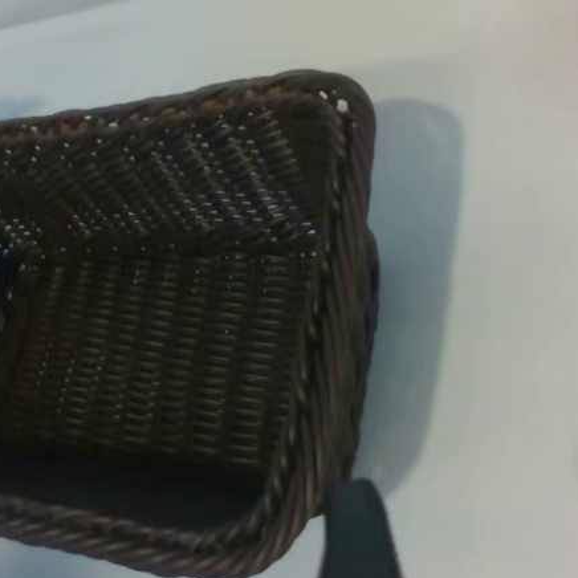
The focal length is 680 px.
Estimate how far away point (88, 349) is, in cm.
38.3
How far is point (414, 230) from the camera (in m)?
0.347
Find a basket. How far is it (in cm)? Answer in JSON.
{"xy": [112, 365], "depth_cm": 37.2}
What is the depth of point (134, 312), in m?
0.381
